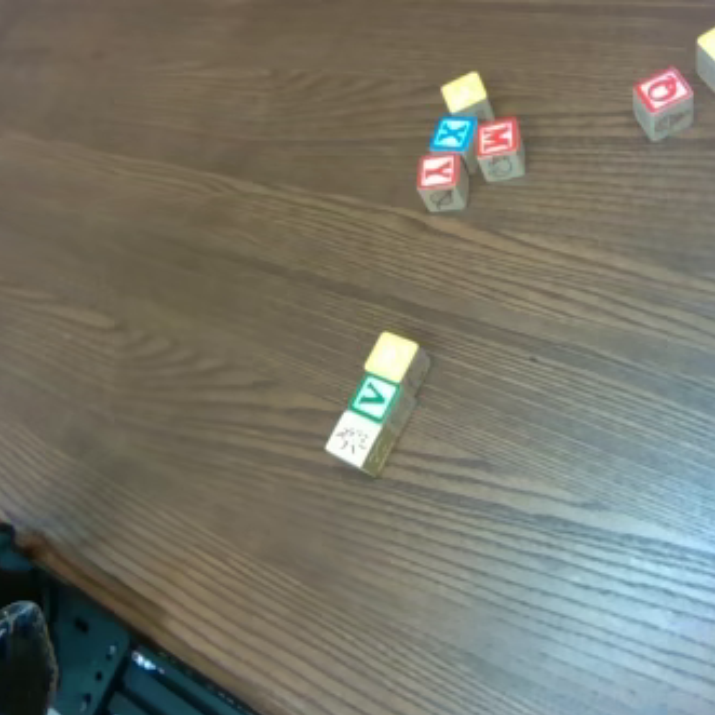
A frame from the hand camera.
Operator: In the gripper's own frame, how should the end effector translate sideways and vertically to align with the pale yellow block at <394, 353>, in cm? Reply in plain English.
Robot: The alignment correction needed for the pale yellow block at <394, 353> in the gripper frame is 0.4cm right and 10.5cm down.
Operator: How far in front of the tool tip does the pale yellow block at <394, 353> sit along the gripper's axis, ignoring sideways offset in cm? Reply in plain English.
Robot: For the fingertips to be even with the pale yellow block at <394, 353>, the arm must advance 36.7cm.
